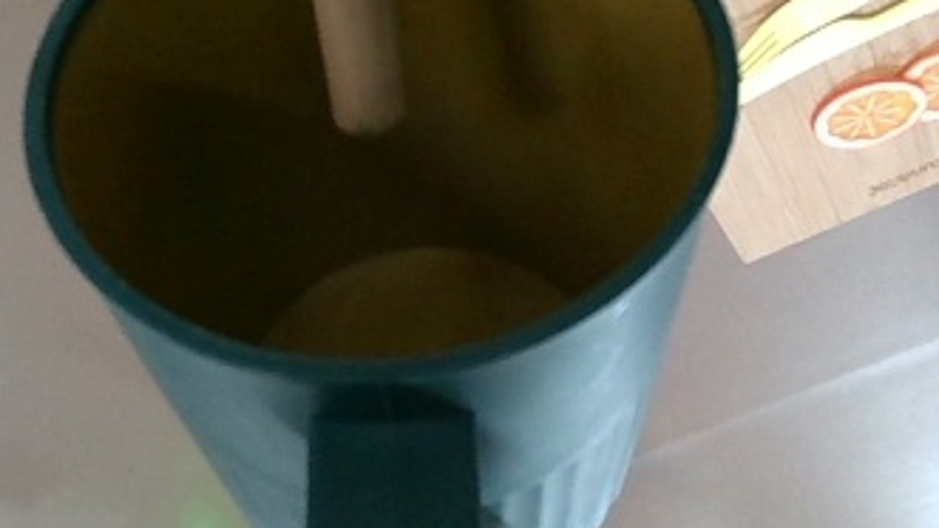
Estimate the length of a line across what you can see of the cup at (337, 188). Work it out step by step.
True size ≈ 7.8 cm
Opposite edges: (27, 91), (680, 295)
Size in pixels = √((680 − 27)² + (295 − 91)²) = 684 px
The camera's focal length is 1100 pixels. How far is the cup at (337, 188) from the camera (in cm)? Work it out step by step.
Depth = focal length × true size / size in pixels = 1100 × 7.8 / 684 = 12.5 cm
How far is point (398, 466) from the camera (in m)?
0.115
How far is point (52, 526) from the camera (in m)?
0.824
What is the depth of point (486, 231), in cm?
20.8
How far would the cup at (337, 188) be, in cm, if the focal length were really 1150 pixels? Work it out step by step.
Depth = focal length × true size / size in pixels = 1150 × 7.8 / 684 = 13.1 cm
